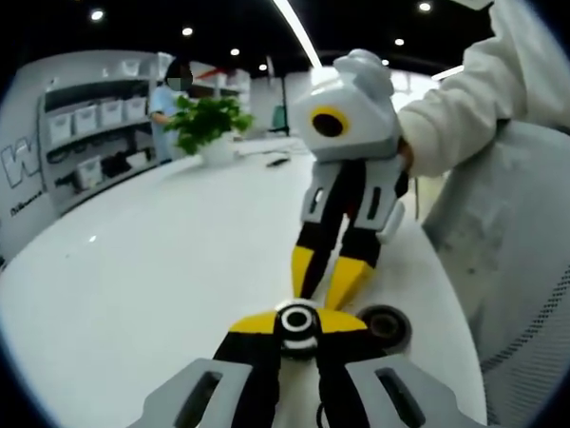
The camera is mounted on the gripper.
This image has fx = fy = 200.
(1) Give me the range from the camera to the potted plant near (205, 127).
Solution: 0.656m
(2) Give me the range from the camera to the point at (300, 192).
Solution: 0.388m
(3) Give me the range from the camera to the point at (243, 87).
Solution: 3.873m
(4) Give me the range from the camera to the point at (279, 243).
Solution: 0.235m
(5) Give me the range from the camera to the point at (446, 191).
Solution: 0.216m
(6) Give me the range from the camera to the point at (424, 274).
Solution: 0.159m
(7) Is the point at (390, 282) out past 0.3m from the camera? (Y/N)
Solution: N
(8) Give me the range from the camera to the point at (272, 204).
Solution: 0.343m
